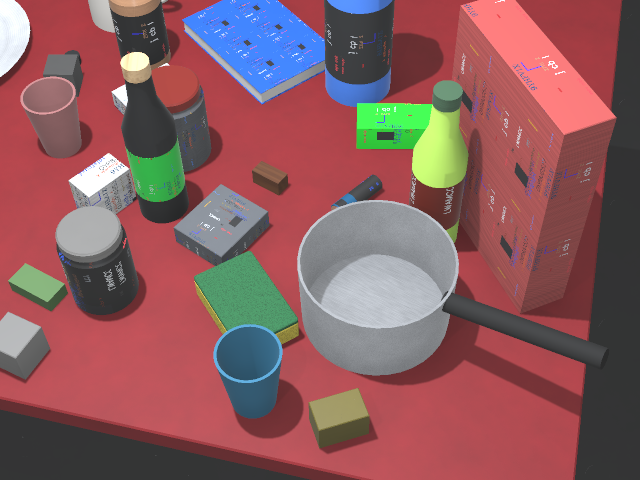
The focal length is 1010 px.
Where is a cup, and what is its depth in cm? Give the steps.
Position in the image: (249, 362)
Opposite edges: (240, 414), (251, 324)
Size in pixels = sqrt((251 - 240)^2 + (414 - 324)^2) = 91 px
True size: about 9.7 cm
Depth = focal length * true size / size in pixels = 1010 * 9.7 / 91 = 107.7 cm
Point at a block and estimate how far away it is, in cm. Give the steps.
Position in the image: (339, 417)
Opposite edges: (312, 425), (366, 409)
Size in pixels = sqrt((366 - 312)^2 + (425 - 409)^2) = 56 px
True size: about 5.7 cm
Depth = focal length * true size / size in pixels = 1010 * 5.7 / 56 = 102.8 cm
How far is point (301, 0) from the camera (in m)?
1.48
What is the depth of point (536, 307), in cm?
113.5
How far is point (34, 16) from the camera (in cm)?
147.0
